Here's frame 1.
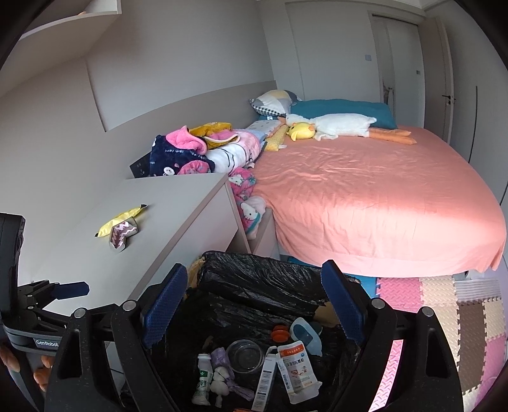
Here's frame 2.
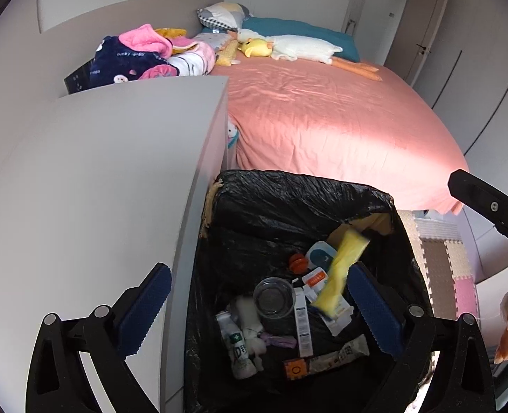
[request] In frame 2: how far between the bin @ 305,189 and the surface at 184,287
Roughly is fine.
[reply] Approx. 242 mm.
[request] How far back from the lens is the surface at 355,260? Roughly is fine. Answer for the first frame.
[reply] Approx. 836 mm.
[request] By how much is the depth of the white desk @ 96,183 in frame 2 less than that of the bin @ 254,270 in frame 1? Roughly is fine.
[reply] 157 mm.
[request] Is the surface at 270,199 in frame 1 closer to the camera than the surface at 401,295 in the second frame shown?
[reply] No.
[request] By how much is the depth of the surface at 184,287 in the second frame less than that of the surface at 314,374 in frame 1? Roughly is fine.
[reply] 85 mm.
